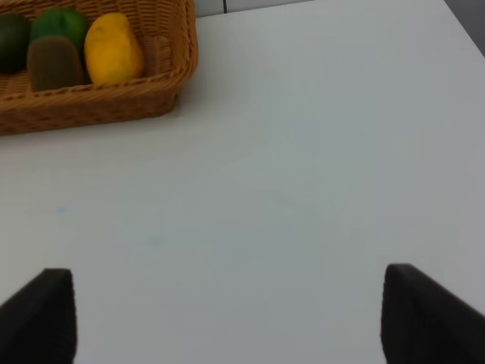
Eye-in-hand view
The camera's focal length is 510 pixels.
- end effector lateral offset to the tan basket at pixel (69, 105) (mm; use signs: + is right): -133
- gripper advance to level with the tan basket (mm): 355
